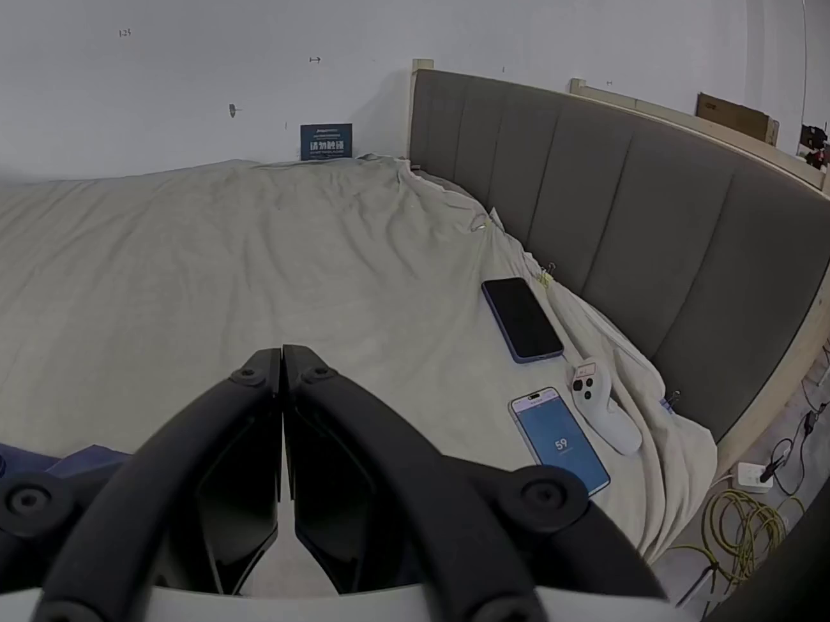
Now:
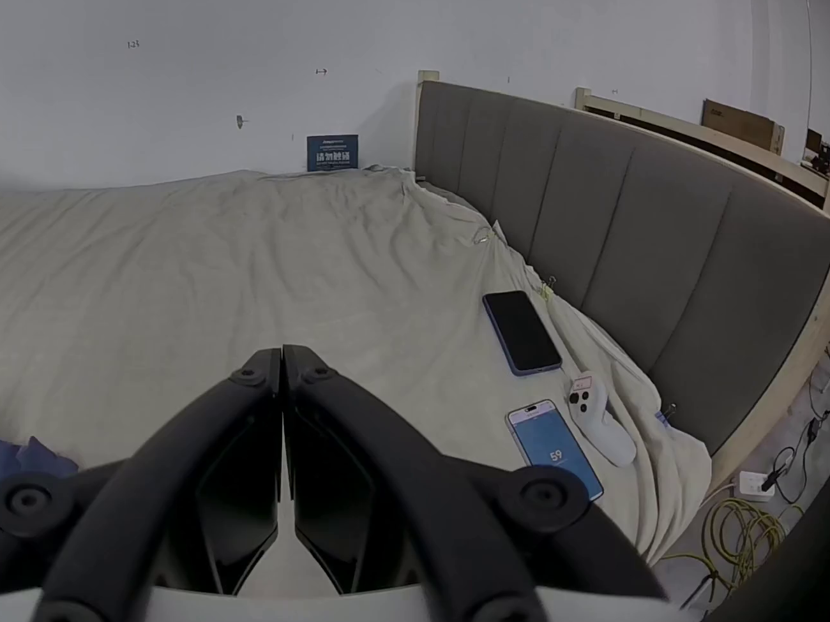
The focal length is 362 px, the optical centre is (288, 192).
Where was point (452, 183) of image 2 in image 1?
[448, 171]
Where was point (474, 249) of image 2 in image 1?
[472, 236]
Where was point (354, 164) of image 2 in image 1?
[348, 153]
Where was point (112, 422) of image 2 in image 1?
[103, 414]
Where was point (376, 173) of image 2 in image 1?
[370, 162]
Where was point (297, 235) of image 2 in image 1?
[292, 223]
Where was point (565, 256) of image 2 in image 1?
[564, 243]
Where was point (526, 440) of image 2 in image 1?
[530, 428]
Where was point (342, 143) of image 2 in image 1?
[336, 132]
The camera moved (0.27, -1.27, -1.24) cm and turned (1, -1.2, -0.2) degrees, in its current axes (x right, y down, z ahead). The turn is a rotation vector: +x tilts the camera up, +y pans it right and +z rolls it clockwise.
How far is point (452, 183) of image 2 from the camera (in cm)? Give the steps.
Same point in image 1: (448, 171)
Lens distortion: too large to triangulate
Estimated depth ~ 87.6 cm
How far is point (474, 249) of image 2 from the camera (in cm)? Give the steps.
Same point in image 1: (472, 236)
Lens distortion: too large to triangulate
Estimated depth ~ 64.1 cm
